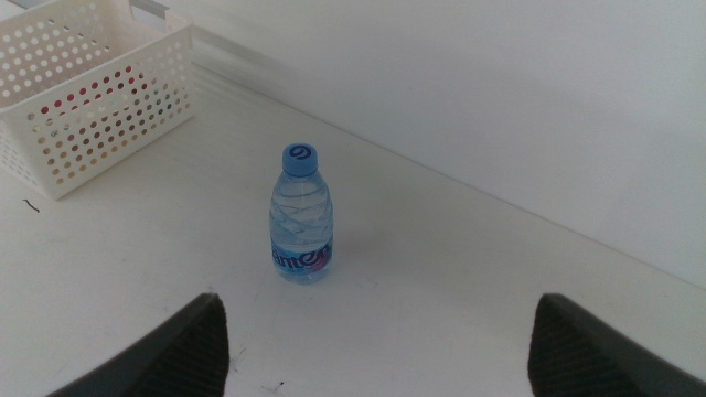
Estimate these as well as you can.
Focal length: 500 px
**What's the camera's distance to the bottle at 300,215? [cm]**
Approximately 47.0cm.

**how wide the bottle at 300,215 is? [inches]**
Approximately 2.4in.

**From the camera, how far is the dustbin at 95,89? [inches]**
Approximately 22.2in.

